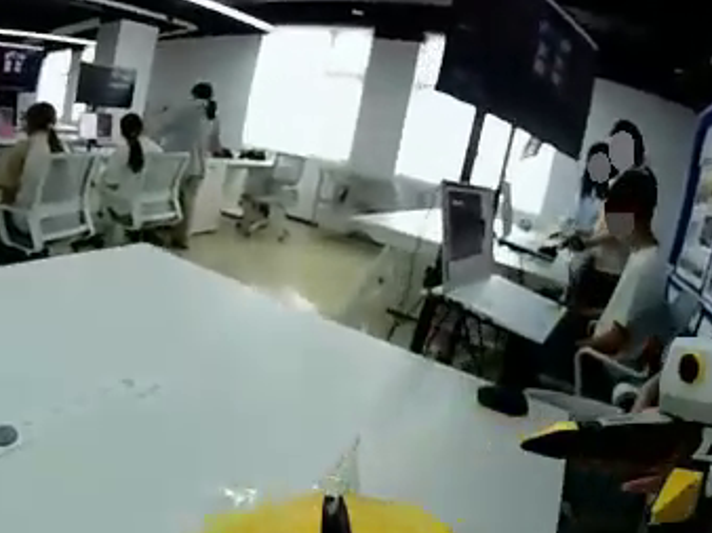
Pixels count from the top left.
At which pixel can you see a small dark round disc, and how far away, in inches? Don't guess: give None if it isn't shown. (3,437), 14.9 in
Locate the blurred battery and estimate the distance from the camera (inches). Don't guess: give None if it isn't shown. None
